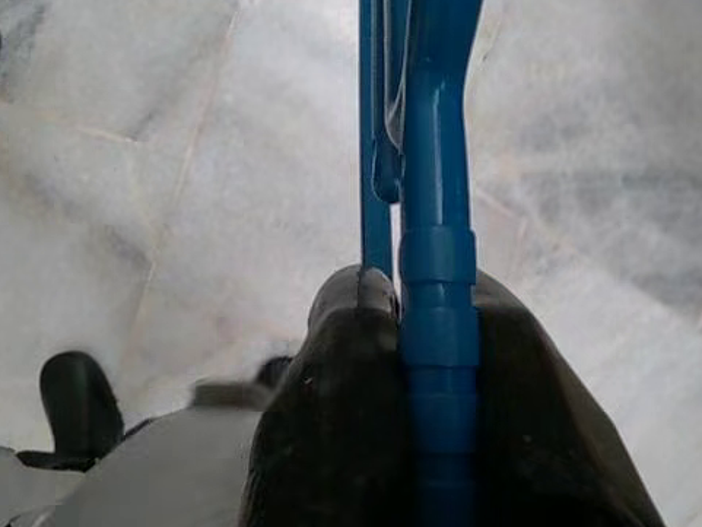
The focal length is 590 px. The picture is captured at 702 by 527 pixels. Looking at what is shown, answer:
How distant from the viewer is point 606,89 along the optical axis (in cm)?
63.6

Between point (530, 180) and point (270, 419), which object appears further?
point (530, 180)

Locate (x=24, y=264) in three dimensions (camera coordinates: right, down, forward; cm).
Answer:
(-34.0, 0.2, 60.4)

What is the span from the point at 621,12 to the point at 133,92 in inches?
20.53

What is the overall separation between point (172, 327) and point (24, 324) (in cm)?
15.5

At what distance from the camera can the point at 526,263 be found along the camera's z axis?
0.628 meters

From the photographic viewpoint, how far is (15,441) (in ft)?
1.937

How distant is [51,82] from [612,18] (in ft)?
1.949

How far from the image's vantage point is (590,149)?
63.3cm

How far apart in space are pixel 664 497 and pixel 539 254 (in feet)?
0.987

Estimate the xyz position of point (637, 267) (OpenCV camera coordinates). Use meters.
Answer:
(0.305, 0.005, 0.638)

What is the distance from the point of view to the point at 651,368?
63.7cm

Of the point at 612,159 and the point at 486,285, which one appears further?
the point at 612,159

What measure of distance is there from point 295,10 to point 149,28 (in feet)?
0.506

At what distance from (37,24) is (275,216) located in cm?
32.1

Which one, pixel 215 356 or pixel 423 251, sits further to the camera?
pixel 215 356

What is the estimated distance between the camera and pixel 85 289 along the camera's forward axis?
605 mm

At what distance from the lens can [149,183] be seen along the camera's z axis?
24.18 inches

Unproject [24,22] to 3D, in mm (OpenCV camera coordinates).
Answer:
(-342, -252, 618)

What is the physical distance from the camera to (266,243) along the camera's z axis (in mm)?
615

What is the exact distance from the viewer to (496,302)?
74 millimetres
